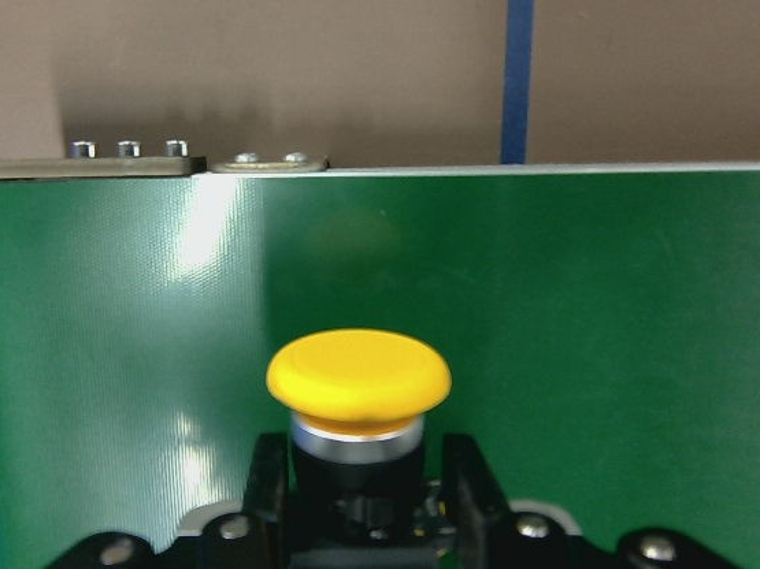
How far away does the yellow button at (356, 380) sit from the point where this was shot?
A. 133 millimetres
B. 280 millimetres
A
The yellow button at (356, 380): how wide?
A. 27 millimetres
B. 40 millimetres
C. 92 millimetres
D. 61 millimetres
B
